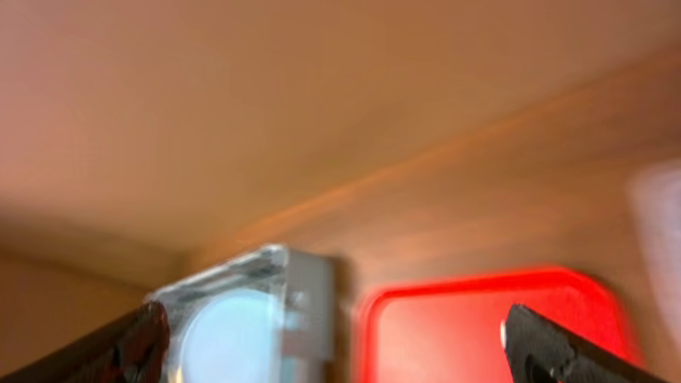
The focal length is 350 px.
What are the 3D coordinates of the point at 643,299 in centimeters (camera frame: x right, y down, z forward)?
(27.9, 9.9, 32.4)

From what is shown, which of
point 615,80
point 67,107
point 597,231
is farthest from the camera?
point 67,107

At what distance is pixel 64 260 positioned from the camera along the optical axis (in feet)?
2.896

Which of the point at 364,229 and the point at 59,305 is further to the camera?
the point at 59,305

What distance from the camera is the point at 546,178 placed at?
16.54 inches

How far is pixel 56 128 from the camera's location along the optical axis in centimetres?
51.8

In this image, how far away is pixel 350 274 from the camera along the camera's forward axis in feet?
1.855

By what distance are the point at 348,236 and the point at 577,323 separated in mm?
341

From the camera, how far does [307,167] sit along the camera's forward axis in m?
0.617

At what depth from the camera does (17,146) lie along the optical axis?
0.557m

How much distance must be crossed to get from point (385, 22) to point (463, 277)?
31.4 centimetres

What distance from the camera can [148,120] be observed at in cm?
50.4

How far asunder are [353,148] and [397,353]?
307 millimetres

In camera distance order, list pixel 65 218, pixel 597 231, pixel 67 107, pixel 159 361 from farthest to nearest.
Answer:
pixel 65 218
pixel 67 107
pixel 597 231
pixel 159 361

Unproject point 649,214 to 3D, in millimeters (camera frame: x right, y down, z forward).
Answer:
(302, 22, 344)

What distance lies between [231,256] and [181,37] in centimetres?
55.5

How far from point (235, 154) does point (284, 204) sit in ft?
0.597

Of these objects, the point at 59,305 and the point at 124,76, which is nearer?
the point at 124,76

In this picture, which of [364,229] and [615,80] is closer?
[615,80]

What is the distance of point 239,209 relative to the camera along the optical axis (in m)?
0.758

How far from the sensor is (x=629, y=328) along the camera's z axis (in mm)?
322

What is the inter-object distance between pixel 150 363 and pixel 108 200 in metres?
0.779

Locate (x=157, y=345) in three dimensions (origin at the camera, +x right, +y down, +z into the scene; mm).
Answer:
(-47, 40, 89)
